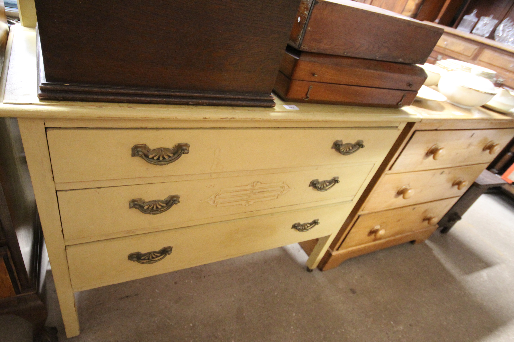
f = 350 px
Compare the depth of the mahogany wooden box near [346, 80] and the white ceramic bowl near [466, 89]. Which is farther?
Answer: white ceramic bowl
Depth of the yellow painted chest of drawers near [184, 177] from the viewer, in millimeters?
Answer: 959
What distance separates the spot at [324, 273] from the camera, in millimeters?
Answer: 1730
depth from camera for the spot at [324, 127]
Report lengths in millimeters.
Answer: 1036
Checking: how far is the spot at [73, 12] from my camera right now, in millimeters?
Answer: 682
So how far away from us is the spot at [53, 198] in this picture, in millimeters?
Answer: 862
Any idea how far the white ceramic bowl near [466, 89] is from the yellow painted chest of drawers near [184, 177], in millimeters?
Answer: 1089
